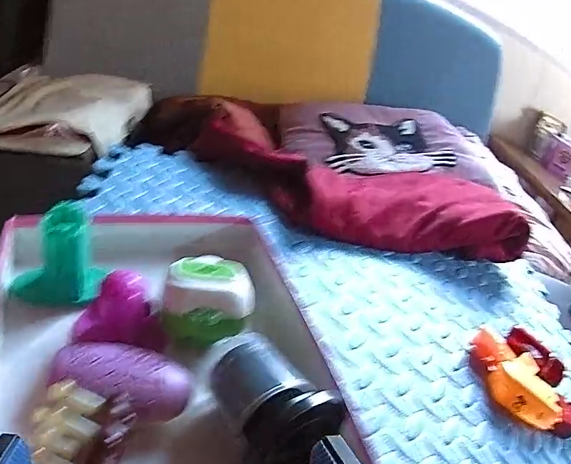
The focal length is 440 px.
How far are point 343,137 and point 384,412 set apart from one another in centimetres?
66.3

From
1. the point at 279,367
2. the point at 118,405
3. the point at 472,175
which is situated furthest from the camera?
the point at 472,175

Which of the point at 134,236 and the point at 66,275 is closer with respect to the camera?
the point at 66,275

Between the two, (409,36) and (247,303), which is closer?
(247,303)

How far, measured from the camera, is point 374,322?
34.1cm

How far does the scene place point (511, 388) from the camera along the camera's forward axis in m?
0.304

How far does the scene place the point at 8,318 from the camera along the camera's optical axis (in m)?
0.232

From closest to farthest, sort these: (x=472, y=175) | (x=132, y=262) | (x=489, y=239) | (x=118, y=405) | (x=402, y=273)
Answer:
(x=118, y=405) < (x=132, y=262) < (x=402, y=273) < (x=489, y=239) < (x=472, y=175)

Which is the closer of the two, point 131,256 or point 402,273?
point 131,256

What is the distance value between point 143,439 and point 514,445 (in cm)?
27.2

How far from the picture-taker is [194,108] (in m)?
0.681

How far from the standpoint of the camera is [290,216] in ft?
1.414

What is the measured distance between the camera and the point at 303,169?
17.98 inches

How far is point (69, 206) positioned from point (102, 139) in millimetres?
367

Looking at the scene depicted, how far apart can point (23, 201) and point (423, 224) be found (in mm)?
407

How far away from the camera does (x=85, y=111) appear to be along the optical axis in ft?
1.929

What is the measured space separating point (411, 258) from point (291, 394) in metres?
0.294

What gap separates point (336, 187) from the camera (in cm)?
44.3

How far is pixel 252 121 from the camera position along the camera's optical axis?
0.746 m

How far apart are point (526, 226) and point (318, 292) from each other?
29.5cm

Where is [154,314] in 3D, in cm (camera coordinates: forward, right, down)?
(24.4, -7.6, 4.8)

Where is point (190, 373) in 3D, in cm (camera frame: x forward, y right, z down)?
(24.1, -5.4, 8.2)

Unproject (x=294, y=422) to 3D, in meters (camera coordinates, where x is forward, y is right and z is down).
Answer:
(0.179, 0.006, 0.081)
